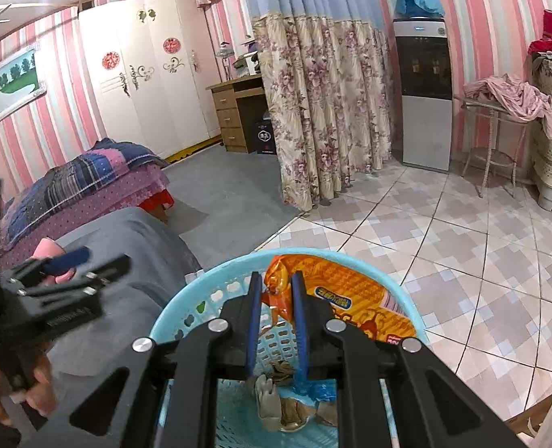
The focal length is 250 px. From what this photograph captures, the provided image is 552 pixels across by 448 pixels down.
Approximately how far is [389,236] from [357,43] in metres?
1.014

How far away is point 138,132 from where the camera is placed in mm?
2302

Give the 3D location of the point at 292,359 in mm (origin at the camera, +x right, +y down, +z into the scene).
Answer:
(27, 221, 362)

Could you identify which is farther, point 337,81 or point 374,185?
point 374,185

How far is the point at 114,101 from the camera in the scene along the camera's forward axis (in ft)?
6.493

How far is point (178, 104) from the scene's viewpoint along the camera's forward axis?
251.8 centimetres

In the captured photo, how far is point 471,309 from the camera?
1.998ft

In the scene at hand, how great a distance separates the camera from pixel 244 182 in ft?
5.898

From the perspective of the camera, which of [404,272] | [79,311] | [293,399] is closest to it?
[79,311]

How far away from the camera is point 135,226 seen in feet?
1.460

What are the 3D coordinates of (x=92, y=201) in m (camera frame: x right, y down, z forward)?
(-0.968, -0.109, 1.054)

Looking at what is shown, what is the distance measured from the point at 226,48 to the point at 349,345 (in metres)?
2.678

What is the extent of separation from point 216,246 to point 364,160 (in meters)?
0.956

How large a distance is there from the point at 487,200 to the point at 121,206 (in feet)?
6.793

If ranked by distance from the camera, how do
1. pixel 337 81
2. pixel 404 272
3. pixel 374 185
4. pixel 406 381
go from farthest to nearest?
1. pixel 374 185
2. pixel 337 81
3. pixel 404 272
4. pixel 406 381

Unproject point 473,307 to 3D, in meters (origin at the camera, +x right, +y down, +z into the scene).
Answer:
(0.667, 0.292, 0.612)

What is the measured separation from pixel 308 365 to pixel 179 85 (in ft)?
10.242

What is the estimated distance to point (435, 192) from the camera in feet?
4.007

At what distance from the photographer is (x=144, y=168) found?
1215 millimetres

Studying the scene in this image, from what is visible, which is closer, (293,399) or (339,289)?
(339,289)

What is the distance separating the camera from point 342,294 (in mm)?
125

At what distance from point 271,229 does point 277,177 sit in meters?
0.618

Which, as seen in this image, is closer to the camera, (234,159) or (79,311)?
(79,311)
